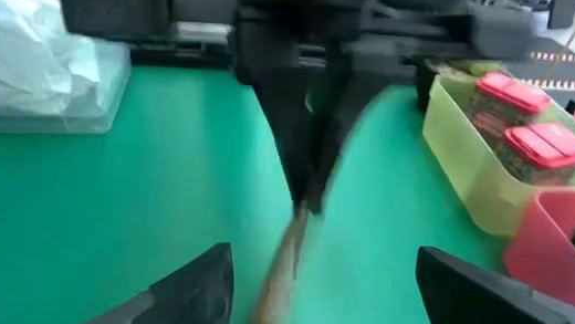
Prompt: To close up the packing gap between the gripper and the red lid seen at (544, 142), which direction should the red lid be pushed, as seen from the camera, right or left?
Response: Left.

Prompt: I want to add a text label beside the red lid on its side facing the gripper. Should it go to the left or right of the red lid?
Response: Left.

